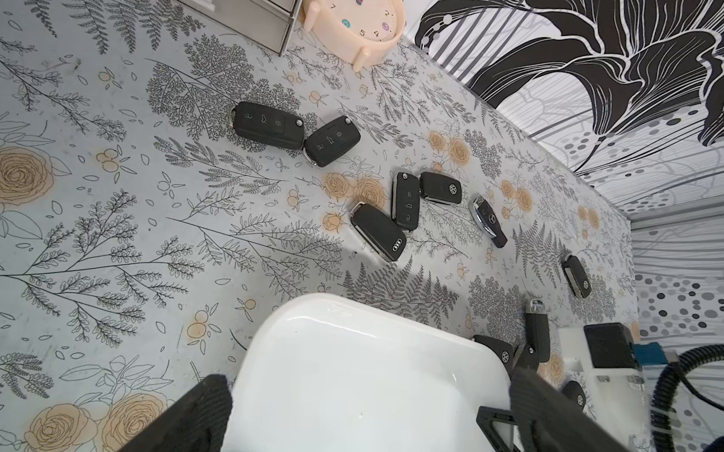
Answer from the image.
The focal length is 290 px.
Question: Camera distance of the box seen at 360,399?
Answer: 11 in

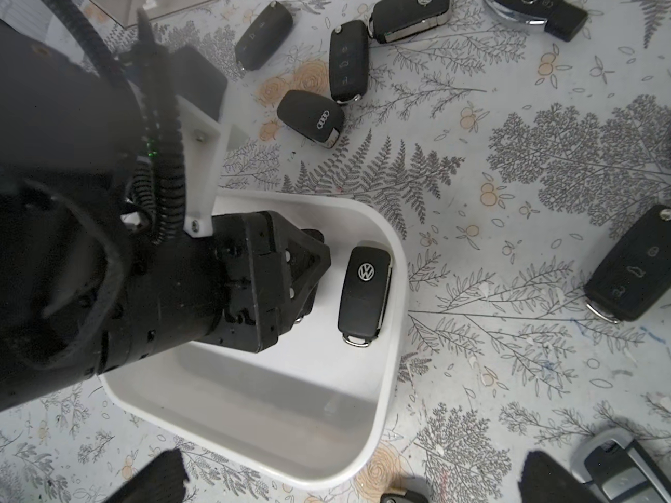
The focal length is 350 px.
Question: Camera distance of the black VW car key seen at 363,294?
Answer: 10 in

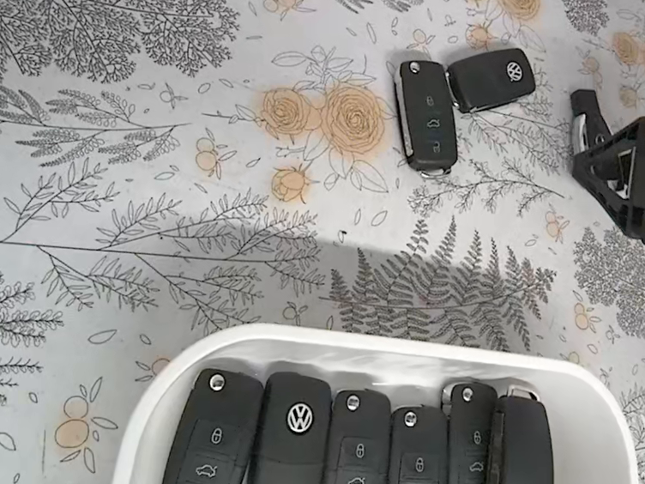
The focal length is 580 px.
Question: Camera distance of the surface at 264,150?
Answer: 13 in

